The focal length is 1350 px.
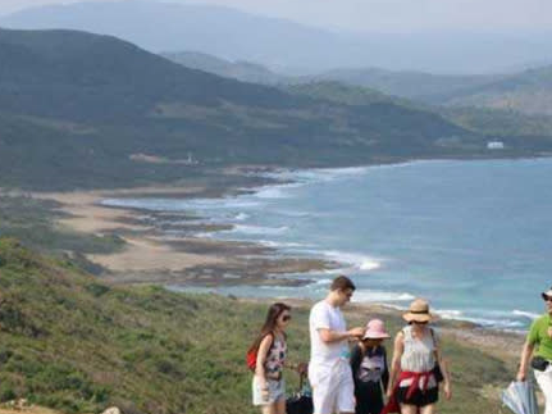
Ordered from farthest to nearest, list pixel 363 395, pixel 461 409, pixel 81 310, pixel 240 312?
pixel 240 312, pixel 81 310, pixel 461 409, pixel 363 395

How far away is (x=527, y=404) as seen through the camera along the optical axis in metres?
16.1

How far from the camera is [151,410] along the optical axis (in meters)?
36.7

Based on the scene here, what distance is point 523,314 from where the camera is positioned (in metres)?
78.4

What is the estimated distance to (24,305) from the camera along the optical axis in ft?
164

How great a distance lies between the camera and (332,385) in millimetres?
15489

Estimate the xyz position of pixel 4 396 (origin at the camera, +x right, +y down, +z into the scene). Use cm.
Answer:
(-679, 475, 3359)

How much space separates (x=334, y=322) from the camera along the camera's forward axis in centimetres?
1519

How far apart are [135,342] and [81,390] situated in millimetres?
15938

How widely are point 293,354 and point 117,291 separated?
14.5 meters

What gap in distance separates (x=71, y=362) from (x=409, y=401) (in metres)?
26.0

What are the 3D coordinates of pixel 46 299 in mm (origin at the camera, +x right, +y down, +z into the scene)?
(-9485, 3825, 55577)

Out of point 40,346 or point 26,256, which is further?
point 26,256

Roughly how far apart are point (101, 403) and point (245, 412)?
882cm

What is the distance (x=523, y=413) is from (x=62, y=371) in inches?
931

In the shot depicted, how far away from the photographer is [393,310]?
74.8m

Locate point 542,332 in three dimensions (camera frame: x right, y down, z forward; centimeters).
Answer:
(304, 144, 1573)

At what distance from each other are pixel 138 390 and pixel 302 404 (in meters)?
23.9

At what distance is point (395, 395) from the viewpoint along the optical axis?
15764 mm

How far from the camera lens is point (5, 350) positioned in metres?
38.5

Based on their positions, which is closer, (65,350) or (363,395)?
(363,395)

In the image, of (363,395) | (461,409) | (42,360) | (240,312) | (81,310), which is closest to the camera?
(363,395)

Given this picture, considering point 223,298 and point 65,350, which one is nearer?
point 65,350
